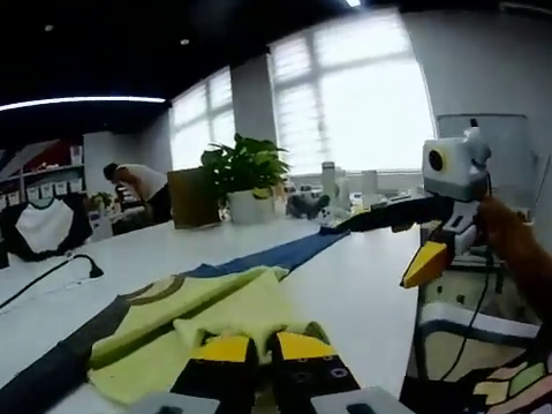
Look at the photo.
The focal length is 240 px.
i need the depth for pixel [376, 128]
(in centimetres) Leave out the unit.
215
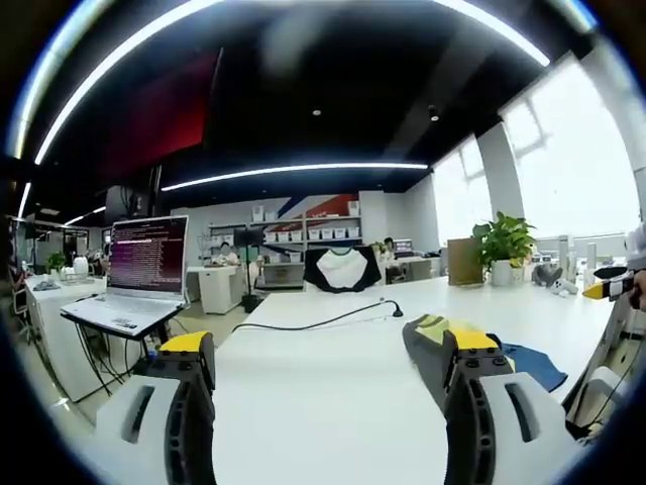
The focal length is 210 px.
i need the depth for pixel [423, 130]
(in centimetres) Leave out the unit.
279
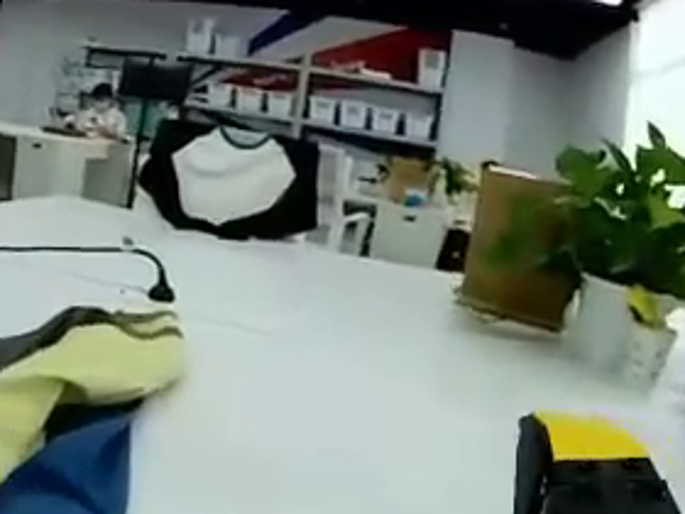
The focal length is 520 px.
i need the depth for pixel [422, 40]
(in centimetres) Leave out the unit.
503
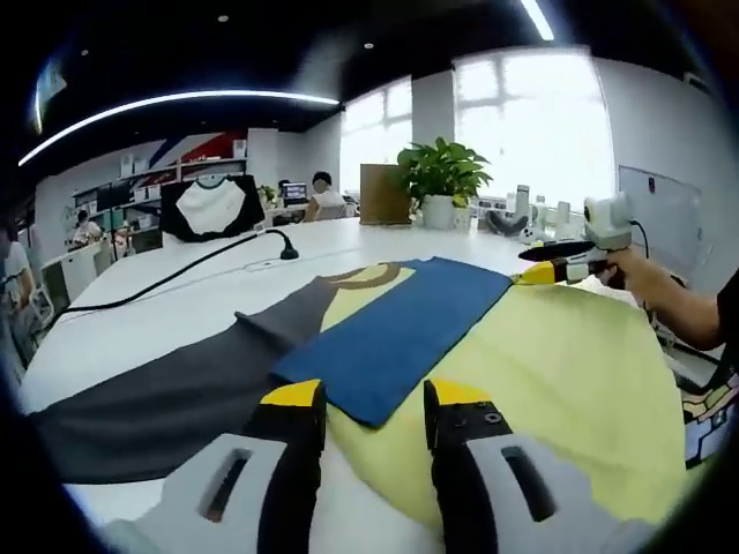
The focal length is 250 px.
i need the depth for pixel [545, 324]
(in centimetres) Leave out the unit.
21
